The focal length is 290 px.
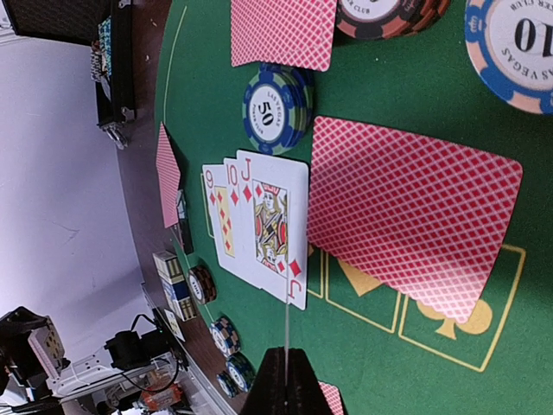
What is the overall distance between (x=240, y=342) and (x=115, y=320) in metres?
0.701

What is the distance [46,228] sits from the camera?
57.7 centimetres

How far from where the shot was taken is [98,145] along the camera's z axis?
0.623 metres

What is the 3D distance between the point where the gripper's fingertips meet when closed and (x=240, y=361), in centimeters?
20.7

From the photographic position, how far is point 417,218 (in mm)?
100

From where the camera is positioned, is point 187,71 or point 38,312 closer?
point 187,71

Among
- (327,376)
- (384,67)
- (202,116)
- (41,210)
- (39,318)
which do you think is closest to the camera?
(384,67)

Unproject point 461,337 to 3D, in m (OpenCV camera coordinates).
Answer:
(0.071, 0.052, 0.092)

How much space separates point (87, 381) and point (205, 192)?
2.000 feet

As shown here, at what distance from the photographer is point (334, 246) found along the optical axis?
0.137m

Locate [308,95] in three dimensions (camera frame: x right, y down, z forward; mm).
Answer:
(12, -47, 119)

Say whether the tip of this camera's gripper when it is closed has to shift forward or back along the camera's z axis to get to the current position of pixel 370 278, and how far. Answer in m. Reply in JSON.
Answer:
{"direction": "forward", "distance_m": 0.032}

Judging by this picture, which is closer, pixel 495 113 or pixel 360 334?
pixel 495 113

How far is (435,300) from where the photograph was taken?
0.326ft

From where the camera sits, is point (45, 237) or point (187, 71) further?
point (45, 237)

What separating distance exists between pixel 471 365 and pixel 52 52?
0.851m

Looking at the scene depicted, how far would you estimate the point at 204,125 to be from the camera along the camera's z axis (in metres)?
0.213

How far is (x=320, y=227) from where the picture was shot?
0.141 metres

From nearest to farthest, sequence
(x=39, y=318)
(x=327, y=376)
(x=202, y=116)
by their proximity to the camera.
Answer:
1. (x=327, y=376)
2. (x=202, y=116)
3. (x=39, y=318)

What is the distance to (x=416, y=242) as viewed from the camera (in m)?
0.102

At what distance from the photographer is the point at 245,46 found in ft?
0.480

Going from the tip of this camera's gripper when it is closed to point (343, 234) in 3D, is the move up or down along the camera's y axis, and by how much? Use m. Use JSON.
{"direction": "up", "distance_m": 0.041}

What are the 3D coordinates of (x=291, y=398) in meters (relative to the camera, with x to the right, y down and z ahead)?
(0.003, 0.051, 0.067)

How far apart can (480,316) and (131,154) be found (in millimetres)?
526

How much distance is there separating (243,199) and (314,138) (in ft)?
0.252

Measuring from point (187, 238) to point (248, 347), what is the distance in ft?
0.412

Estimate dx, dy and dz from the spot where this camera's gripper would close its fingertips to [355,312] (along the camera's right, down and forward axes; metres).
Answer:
(0.035, -0.002, 0.043)
